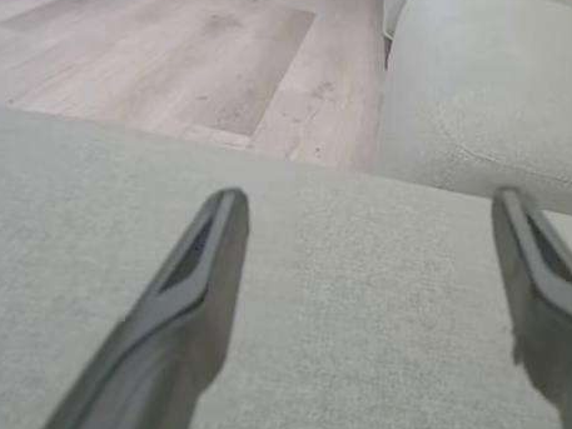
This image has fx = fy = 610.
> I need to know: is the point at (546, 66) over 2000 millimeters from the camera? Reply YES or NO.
NO
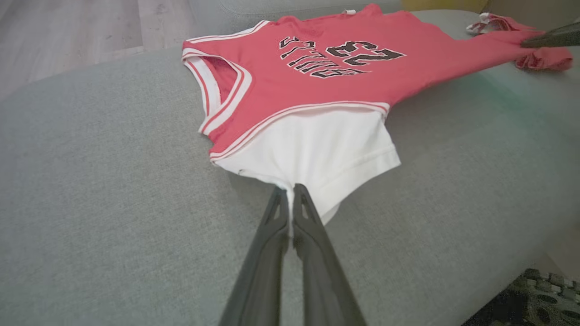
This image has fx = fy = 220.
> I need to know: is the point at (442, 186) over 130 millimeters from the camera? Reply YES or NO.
YES
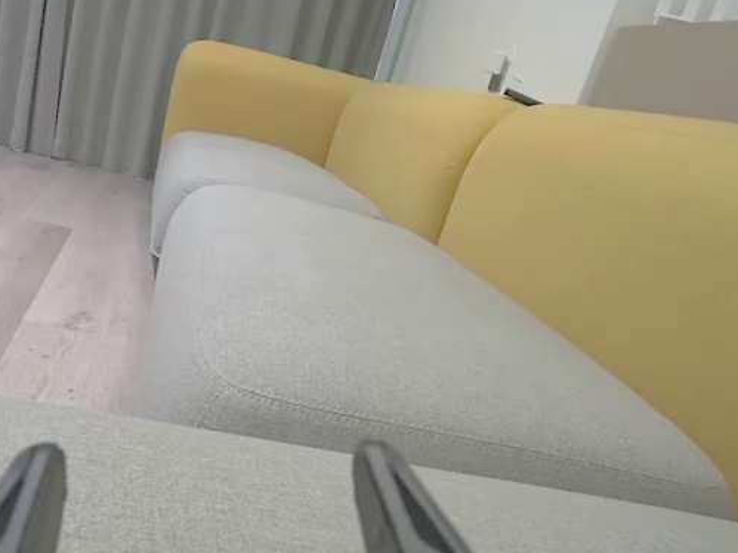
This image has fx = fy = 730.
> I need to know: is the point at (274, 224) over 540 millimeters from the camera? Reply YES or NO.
YES
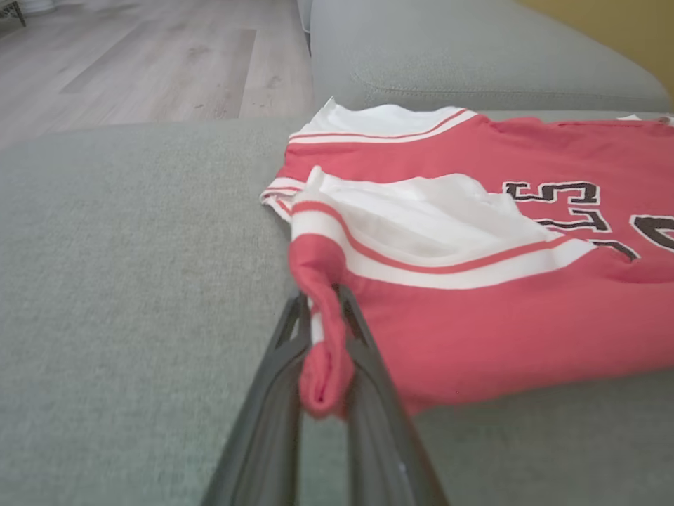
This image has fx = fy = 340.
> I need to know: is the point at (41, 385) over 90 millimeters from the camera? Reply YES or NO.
YES
